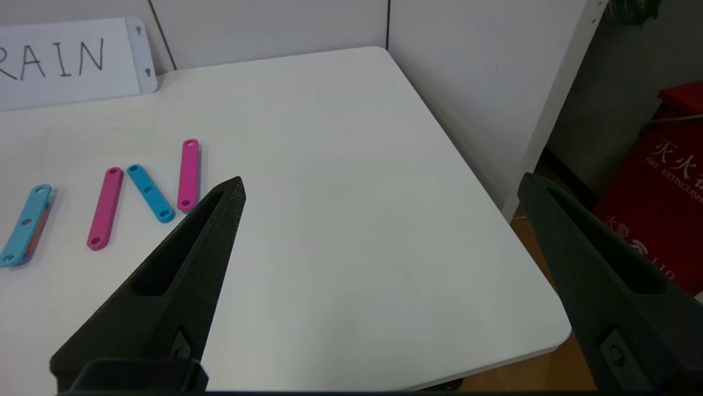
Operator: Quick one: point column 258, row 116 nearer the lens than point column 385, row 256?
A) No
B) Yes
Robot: A)
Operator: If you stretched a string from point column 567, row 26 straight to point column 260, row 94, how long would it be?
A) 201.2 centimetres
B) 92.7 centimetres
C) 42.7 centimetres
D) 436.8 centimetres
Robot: C)
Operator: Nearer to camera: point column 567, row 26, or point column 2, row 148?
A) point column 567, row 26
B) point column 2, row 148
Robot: A)
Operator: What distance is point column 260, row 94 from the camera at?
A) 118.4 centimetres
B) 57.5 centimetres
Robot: B)
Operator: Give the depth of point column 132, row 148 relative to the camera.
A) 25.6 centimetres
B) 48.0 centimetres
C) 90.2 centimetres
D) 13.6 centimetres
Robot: B)
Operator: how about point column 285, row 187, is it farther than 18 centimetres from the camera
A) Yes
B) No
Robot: A)
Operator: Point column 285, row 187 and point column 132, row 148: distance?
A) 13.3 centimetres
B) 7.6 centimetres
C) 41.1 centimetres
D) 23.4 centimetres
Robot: D)
